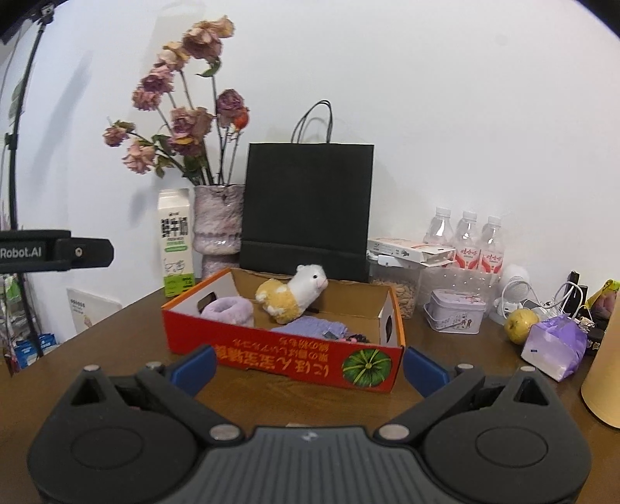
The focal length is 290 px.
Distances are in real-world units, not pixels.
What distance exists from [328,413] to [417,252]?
1.014ft

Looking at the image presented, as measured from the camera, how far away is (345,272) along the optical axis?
542 millimetres

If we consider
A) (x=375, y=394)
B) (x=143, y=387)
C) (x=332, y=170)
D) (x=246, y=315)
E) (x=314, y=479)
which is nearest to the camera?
(x=314, y=479)

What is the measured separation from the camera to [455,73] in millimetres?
471

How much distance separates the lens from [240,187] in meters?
0.571

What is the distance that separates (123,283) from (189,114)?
686mm

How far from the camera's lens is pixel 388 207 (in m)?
0.605

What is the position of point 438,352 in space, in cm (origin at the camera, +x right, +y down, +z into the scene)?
(21.1, 12.2, 43.7)

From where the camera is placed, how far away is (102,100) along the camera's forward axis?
0.668 m

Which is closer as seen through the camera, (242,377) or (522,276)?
(242,377)

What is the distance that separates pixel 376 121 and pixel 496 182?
0.996ft

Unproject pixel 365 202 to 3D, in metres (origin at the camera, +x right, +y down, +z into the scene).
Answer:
(0.096, -0.136, 0.491)

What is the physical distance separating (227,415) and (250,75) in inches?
28.27

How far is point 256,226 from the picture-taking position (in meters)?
0.563

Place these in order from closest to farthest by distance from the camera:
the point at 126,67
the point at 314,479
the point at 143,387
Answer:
the point at 314,479, the point at 143,387, the point at 126,67

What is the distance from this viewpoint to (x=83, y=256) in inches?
5.37

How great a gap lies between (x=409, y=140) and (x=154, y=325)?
63.6 cm

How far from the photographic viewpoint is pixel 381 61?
503mm

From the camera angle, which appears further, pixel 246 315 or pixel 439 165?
pixel 439 165

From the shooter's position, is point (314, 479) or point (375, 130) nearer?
point (314, 479)

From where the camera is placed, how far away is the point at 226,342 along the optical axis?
359 millimetres

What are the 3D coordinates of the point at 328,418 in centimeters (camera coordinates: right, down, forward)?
(2.0, 15.6, 29.8)

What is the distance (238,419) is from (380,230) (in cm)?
48.9
